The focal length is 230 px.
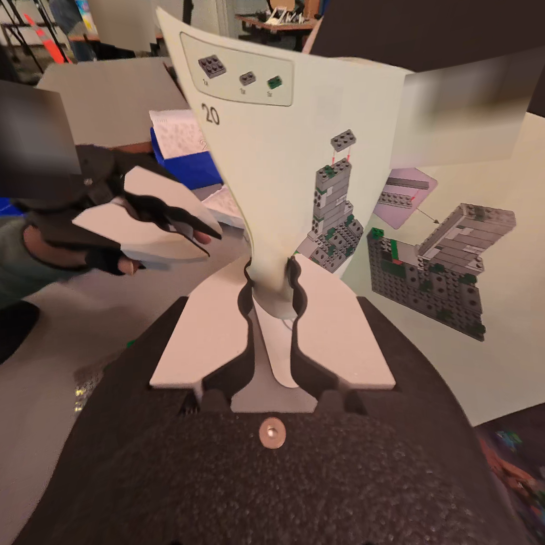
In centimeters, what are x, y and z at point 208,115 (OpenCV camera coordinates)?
(-2.5, -6.1, 8.9)

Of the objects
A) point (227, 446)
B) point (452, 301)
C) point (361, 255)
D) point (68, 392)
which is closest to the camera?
point (227, 446)

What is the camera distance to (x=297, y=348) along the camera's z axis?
2.86 inches

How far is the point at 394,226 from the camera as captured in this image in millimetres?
190

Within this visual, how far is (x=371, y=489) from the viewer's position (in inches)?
1.65

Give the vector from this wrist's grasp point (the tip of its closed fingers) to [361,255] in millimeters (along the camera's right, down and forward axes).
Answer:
(83, -8, 72)

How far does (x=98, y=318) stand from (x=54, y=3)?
4.078 m

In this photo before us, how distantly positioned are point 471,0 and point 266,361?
0.411 metres

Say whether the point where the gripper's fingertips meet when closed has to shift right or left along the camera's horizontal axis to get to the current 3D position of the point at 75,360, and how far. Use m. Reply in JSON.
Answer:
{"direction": "left", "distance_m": 0.312}

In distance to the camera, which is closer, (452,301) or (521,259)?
(521,259)

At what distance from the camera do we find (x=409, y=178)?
0.582ft

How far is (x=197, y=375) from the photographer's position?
0.065m

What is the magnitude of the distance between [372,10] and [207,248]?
0.431 meters

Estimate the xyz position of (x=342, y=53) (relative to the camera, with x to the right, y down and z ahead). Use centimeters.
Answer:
(6.7, -21.1, 22.1)

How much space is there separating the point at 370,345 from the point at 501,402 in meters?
0.153

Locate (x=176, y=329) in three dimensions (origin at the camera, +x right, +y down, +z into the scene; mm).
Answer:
(-33, 20, 79)

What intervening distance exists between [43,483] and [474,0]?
0.599 metres

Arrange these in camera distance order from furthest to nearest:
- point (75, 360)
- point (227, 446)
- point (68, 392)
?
point (75, 360), point (68, 392), point (227, 446)

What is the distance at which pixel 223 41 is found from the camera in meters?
0.090

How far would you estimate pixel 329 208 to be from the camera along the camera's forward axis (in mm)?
152

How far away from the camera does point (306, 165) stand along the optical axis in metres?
0.128

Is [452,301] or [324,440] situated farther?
[452,301]

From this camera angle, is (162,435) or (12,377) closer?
(162,435)

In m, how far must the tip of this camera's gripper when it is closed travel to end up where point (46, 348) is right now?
0.452

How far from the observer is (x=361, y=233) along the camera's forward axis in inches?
7.35

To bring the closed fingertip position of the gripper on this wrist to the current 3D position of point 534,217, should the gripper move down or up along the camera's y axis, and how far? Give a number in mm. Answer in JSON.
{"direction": "up", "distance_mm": 23}

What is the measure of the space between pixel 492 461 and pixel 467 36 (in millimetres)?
365
